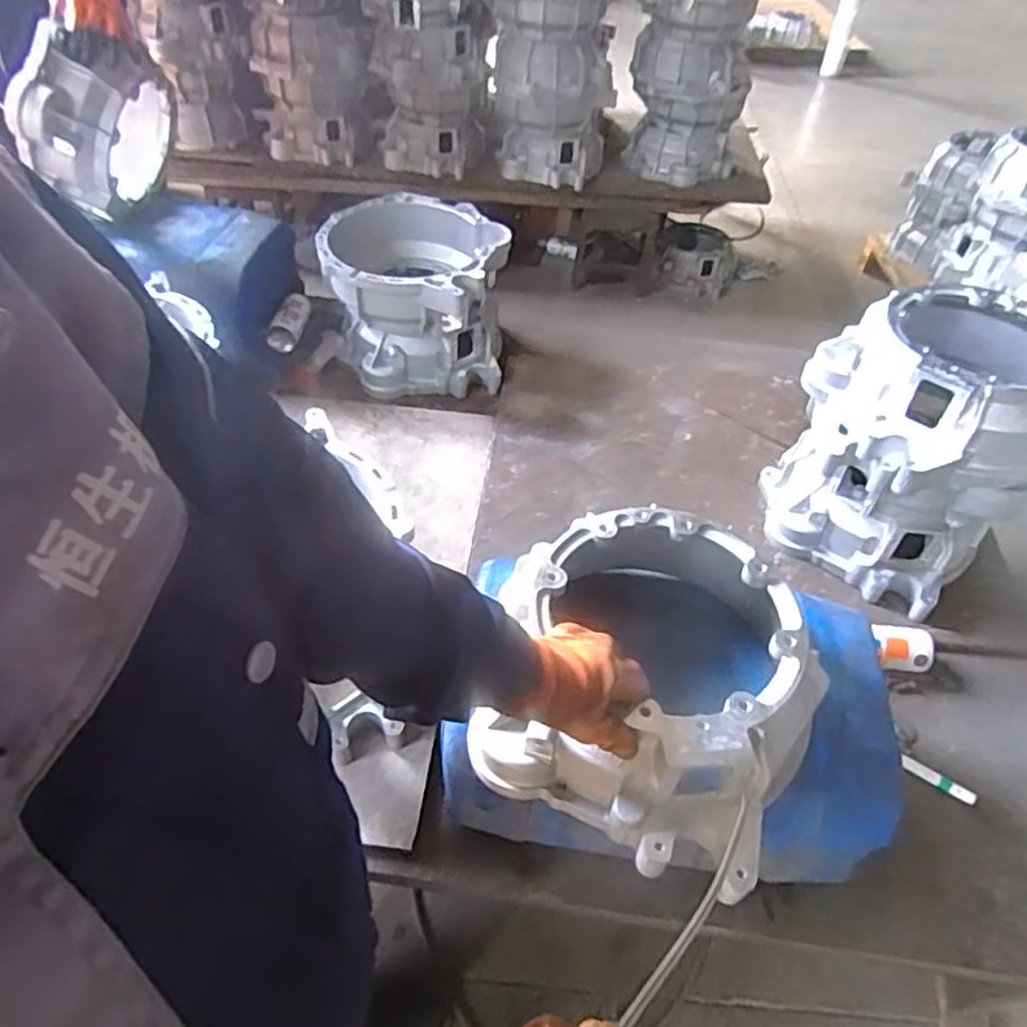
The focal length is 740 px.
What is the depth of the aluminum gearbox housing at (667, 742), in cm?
70.2
